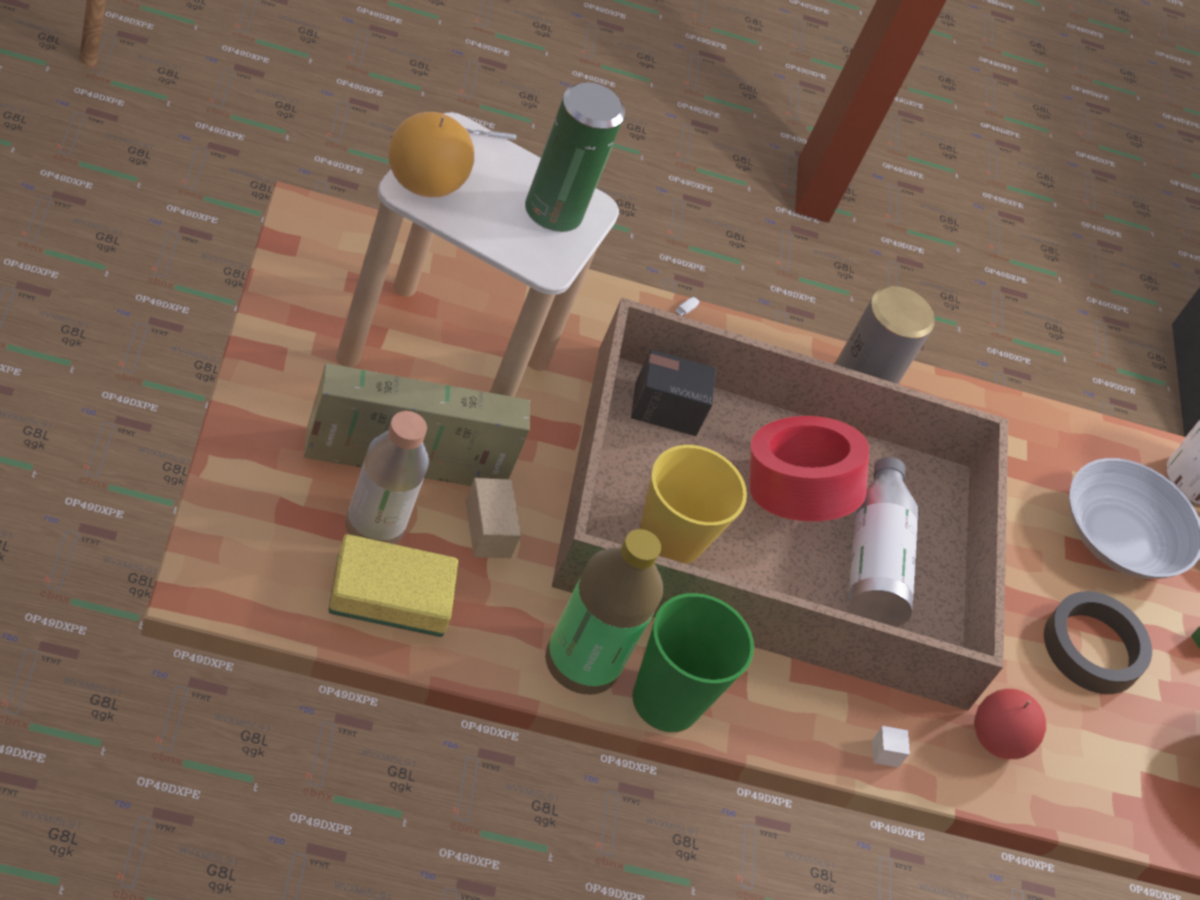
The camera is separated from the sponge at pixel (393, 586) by 177 cm.
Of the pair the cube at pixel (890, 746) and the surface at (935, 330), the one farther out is the surface at (935, 330).
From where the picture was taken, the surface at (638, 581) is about 169 cm away.
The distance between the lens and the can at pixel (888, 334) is 201 cm.
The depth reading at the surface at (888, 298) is 203 cm.
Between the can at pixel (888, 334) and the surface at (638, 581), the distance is 46 cm.
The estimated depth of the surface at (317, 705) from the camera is 268 cm.
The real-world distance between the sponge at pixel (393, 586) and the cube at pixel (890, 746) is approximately 46 cm.
